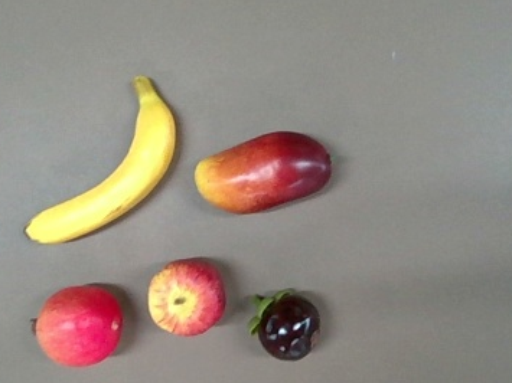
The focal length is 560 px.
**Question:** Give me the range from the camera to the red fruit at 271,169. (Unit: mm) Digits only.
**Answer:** 478

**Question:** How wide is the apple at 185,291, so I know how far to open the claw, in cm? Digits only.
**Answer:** 6.8

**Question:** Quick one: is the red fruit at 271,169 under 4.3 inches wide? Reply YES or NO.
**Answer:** YES.

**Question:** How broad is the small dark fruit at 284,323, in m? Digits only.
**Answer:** 0.064

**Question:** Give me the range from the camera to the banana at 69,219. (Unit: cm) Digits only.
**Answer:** 52.8

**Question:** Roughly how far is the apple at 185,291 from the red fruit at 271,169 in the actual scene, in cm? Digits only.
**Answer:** 13.1

